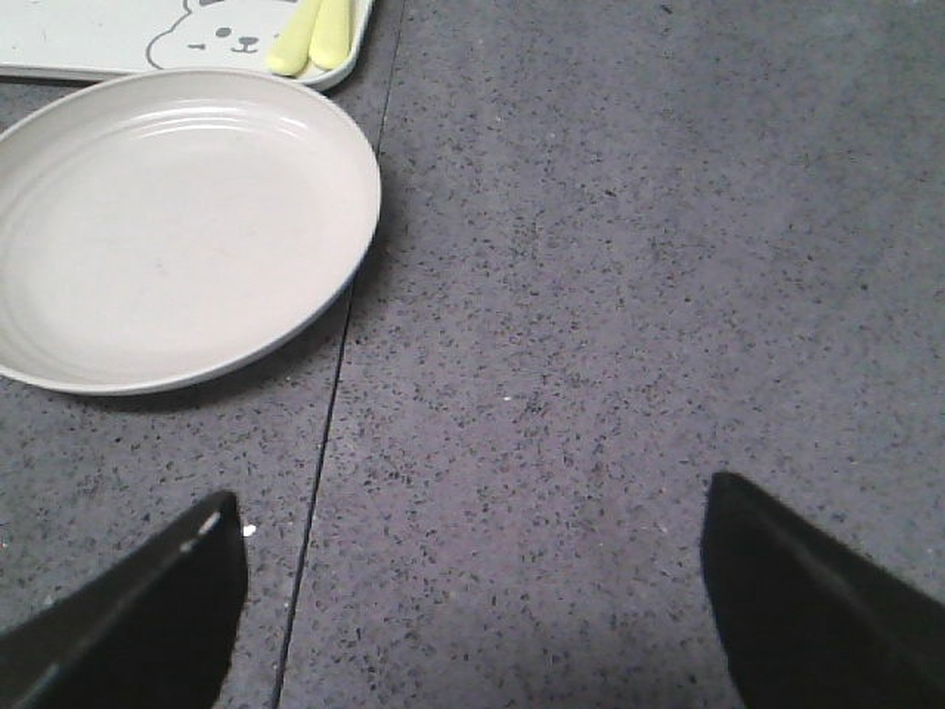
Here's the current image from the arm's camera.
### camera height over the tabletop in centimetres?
25.2 centimeters

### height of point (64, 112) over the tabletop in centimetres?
2.0 centimeters

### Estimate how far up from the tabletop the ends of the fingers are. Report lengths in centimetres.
13.9 centimeters

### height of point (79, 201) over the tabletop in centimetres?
0.0 centimeters

